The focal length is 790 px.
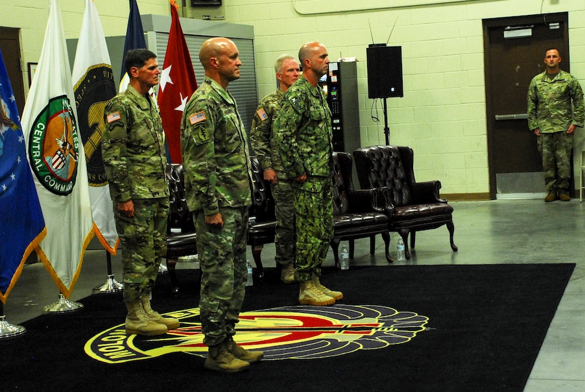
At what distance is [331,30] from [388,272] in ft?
17.9

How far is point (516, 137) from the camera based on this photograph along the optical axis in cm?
1052

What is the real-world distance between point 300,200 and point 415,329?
1158mm

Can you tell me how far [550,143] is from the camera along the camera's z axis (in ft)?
33.0

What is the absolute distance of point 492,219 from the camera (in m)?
8.87

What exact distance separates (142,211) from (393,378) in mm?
1899

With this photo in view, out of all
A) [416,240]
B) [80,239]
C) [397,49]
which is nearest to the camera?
[80,239]

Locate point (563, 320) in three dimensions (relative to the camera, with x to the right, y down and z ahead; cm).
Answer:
(157, 72, 460)

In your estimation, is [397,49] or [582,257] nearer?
[582,257]

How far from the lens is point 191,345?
458 centimetres

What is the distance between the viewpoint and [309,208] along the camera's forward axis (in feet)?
17.1

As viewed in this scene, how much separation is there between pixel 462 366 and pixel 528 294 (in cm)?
162

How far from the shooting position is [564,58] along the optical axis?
399 inches

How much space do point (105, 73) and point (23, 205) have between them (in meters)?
1.47

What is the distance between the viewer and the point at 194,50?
9495 millimetres

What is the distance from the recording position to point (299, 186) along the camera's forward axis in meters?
5.19

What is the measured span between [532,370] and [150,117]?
8.69ft

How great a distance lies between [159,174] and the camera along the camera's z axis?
15.9 feet

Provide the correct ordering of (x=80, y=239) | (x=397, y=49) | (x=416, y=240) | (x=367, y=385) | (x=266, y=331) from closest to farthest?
(x=367, y=385) < (x=266, y=331) < (x=80, y=239) < (x=416, y=240) < (x=397, y=49)

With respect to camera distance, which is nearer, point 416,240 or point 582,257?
point 582,257

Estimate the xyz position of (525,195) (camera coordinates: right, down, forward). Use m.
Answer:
(3.11, 0.00, 10.56)

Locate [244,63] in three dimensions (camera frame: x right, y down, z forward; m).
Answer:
(-0.65, -1.79, 10.74)

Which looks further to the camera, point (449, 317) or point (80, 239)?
point (80, 239)
